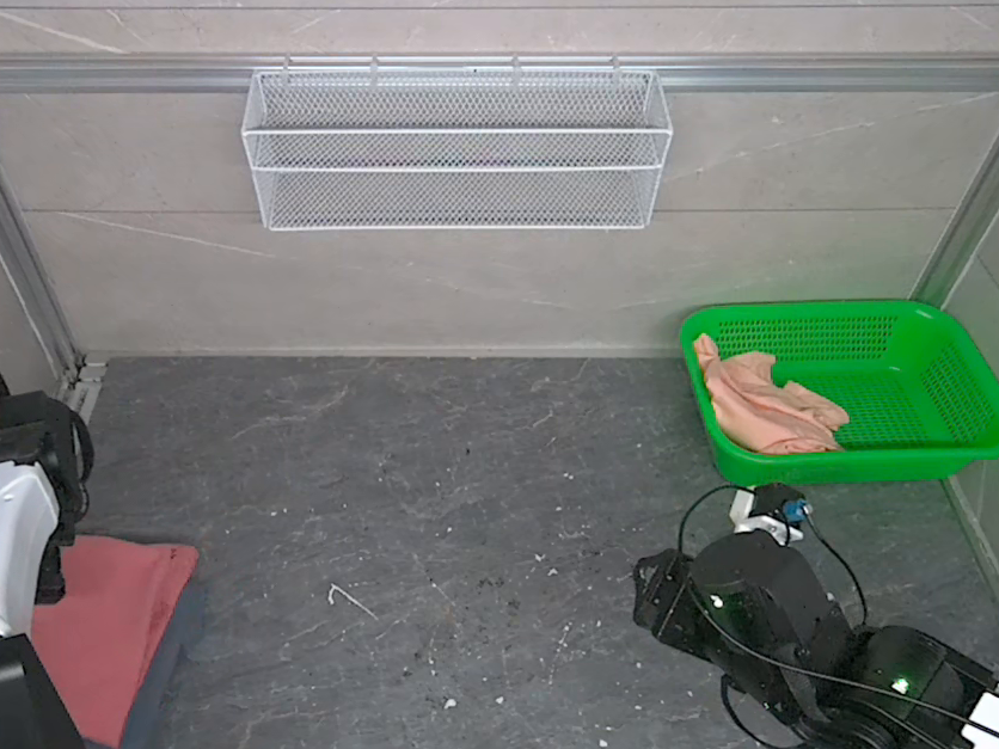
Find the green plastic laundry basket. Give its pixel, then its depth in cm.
(797, 393), 115.4 cm
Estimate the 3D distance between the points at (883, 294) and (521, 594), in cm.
66.8
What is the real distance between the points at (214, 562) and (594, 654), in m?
0.45
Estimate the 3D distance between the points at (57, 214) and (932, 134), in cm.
105.5
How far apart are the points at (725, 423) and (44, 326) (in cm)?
91.6
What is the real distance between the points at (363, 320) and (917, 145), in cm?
72.2
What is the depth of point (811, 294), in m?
1.19
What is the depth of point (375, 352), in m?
1.24
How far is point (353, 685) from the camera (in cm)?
92.3
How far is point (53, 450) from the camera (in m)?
0.64
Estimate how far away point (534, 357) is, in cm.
122.8
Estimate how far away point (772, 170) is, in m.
1.05
